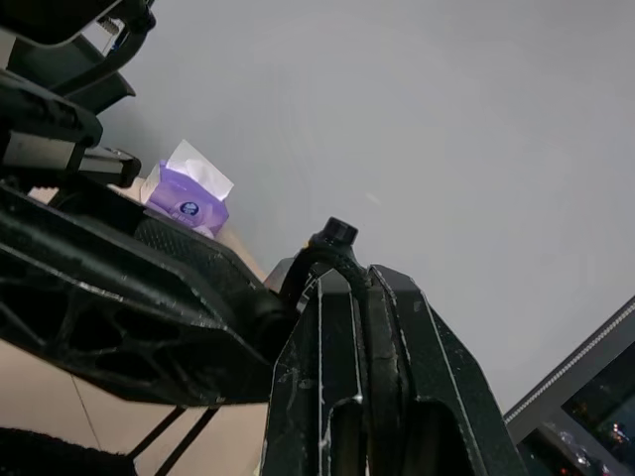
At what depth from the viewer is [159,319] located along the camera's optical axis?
7.2 centimetres

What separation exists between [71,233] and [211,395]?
0.042 metres

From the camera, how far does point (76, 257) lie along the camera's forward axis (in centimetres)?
7.0

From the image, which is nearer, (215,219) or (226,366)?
(226,366)

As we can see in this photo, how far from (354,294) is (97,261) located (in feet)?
0.160

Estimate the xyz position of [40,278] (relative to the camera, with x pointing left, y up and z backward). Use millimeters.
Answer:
(47, -7, -67)

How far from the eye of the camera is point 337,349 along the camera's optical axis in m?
0.064

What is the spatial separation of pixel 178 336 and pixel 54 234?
0.029 m

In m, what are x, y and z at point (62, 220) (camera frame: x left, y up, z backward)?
(0.045, 0.003, -0.071)

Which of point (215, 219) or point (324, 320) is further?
point (215, 219)

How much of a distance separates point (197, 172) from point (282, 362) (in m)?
0.656

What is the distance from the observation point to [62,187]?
10.9 cm

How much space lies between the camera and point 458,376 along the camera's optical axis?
0.204 ft

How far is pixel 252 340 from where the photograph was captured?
8.4 cm

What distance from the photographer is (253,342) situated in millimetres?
84

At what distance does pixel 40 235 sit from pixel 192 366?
37mm

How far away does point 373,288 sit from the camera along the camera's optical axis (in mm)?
80

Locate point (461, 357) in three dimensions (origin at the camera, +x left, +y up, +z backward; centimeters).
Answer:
(-2.5, -2.0, -6.6)

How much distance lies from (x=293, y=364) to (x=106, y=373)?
0.124 feet

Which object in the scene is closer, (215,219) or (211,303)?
(211,303)

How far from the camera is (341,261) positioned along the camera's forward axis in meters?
0.085
